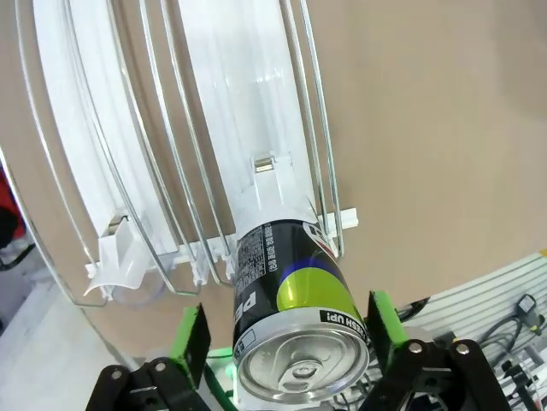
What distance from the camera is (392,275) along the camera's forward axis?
0.289 m

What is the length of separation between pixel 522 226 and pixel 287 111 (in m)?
0.303

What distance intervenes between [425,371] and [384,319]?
3.1 cm

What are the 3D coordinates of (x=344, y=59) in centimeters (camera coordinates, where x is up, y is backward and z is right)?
(10.6, -19.8, 4.9)

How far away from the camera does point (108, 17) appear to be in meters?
0.165

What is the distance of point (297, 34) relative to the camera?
18.7cm

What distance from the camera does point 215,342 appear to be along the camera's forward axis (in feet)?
1.031

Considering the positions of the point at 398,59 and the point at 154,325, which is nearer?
the point at 398,59

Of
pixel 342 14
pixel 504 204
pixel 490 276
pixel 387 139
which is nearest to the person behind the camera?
pixel 342 14

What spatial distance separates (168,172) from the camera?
22.2 cm

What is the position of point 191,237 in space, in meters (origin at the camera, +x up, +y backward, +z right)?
(-0.022, -0.248, -0.068)

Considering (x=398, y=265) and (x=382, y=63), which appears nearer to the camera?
(x=382, y=63)

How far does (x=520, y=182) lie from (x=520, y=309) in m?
0.487

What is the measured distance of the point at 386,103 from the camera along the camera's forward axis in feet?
0.702

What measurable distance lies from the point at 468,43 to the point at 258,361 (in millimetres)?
267

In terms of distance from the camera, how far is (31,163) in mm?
208

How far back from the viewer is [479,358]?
0.259 feet

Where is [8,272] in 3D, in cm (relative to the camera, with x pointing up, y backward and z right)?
(-35.2, -126.4, -150.4)

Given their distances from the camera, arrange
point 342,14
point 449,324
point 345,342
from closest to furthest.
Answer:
point 345,342 < point 342,14 < point 449,324

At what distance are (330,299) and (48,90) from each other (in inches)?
9.42

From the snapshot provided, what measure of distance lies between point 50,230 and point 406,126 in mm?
324

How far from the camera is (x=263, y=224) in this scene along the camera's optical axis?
6.53 inches

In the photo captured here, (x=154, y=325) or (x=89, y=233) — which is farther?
(x=154, y=325)
